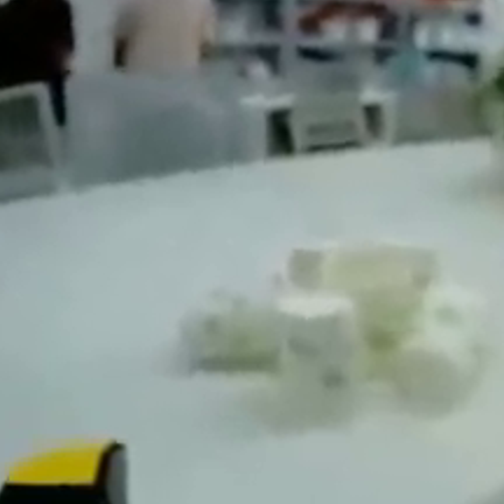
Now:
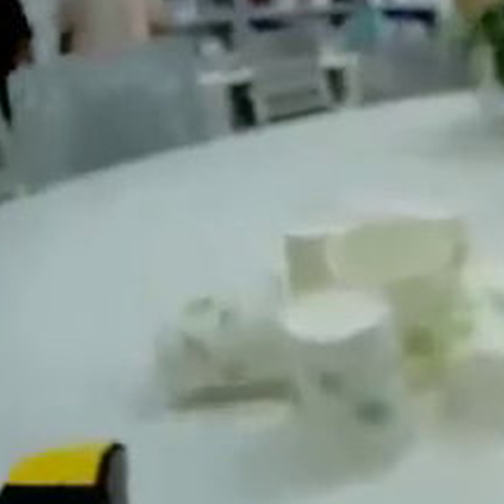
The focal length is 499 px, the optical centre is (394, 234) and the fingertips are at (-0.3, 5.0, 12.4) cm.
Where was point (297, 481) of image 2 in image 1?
[271, 427]
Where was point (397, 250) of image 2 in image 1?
[376, 268]
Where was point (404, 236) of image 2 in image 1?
[383, 258]
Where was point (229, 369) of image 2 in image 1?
[236, 342]
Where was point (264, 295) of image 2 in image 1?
[268, 290]
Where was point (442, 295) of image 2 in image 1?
[403, 305]
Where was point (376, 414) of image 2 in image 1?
[336, 380]
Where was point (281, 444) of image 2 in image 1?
[265, 399]
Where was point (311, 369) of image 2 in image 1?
[291, 343]
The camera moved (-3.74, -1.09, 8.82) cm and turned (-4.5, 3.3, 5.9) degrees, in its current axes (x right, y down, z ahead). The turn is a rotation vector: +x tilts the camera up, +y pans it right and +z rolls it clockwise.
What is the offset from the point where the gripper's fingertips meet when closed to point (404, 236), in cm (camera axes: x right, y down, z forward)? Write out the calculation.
Same point in image 1: (383, 258)
Lens distortion: small
Without the rotation = (383, 258) rotated by (4.5, -3.3, -5.9) degrees = (355, 221)
Parallax in x = 355 − 404 = -49 px
Pixels from centre = 355 − 394 = -39 px
Depth = (focal length × move right − pixels from centre × move ahead) ÷ parallax = (499 × (-3.74) − (-39) × 8.82) ÷ (-49) = (-1866.26 − (-343.98)) ÷ (-49) = -1522.28 ÷ (-49) = 31.1 cm
Right of the camera = (x − centre x) × depth ÷ focal length = (404 − 394) × 31.1 ÷ 499 = 0.6 cm
Down from the camera = (y − centre y) × depth ÷ focal length = (236 − 234) × 31.1 ÷ 499 = 0.1 cm
Offset = (right, down, depth) − fingertips = (0.6, 0.1, 31.1) − (-0.3, 5.0, 12.4) = (0.9, -4.9, 18.7) cm
Is that point where the fingertips would close? no
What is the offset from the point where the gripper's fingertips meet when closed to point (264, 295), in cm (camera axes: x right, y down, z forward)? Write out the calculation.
Same point in image 1: (268, 290)
Lens distortion: small
Without the rotation = (268, 290) rotated by (4.5, -3.3, -5.9) degrees = (242, 265)
Parallax in y = 265 − 295 = -30 px
Pixels from centre = 265 − 234 = 31 px
Depth = (focal length × move down − pixels from centre × move ahead) ÷ parallax = (499 × (-1.09) − 31 × 8.82) ÷ (-30) = (-543.91 − 273.42) ÷ (-30) = -817.33 ÷ (-30) = 27.2 cm
Right of the camera ≈ -7.3 cm
Down from the camera ≈ 3.4 cm
Offset = (right, down, depth) − fingertips = (-7.3, 3.4, 27.2) − (-0.3, 5.0, 12.4) = (-7.0, -1.6, 14.8) cm
Is that point where the fingertips would close? no
